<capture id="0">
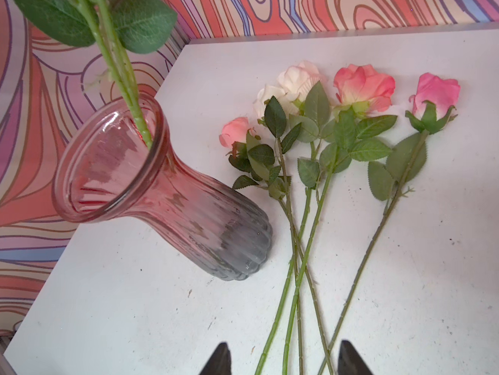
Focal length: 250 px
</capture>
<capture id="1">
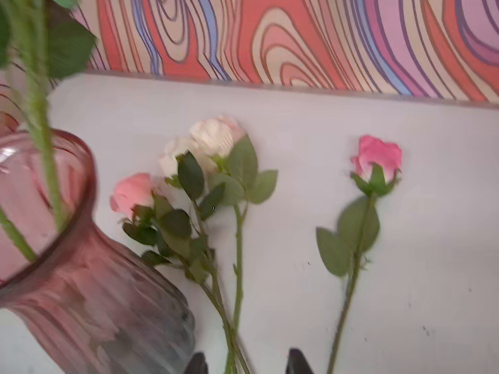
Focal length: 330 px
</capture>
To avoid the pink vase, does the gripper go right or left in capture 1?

right

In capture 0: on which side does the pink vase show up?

left

